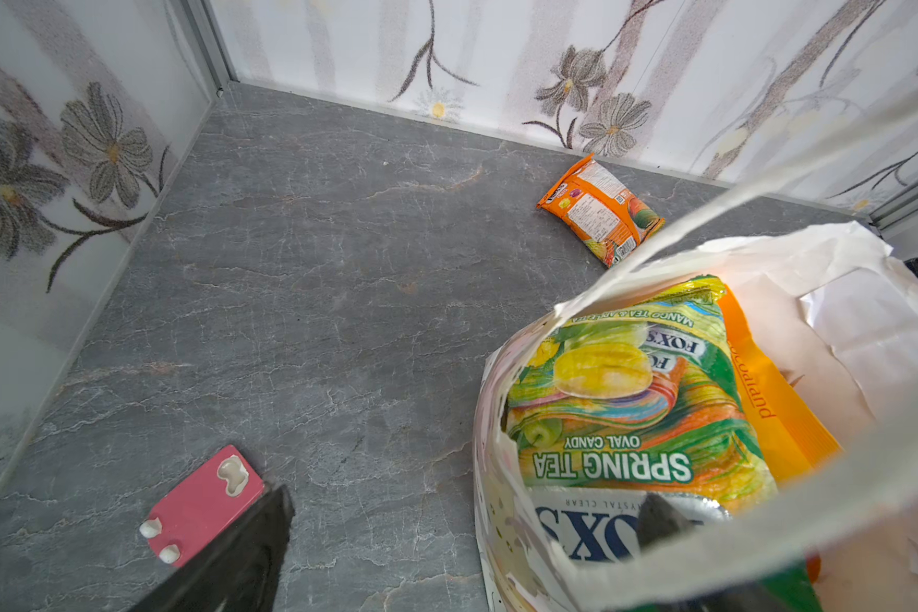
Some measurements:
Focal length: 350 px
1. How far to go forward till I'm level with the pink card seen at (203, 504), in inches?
The remaining forward travel before the fingers are even with the pink card seen at (203, 504) is 4.9 inches.
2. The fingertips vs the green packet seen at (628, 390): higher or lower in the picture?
The fingertips are lower in the picture.
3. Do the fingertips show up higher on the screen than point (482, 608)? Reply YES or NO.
YES.
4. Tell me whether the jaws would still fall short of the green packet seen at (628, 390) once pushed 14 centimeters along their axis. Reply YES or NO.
NO
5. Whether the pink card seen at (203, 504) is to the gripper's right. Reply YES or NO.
NO
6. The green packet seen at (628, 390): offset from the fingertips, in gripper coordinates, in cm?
The hand-frame displacement from the fingertips to the green packet seen at (628, 390) is 8.5 centimeters right, 2.6 centimeters down and 7.9 centimeters forward.
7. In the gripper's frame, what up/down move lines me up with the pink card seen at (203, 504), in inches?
The up/down move of the end effector in its own frame that lines it up with the pink card seen at (203, 504) is 6.5 inches down.
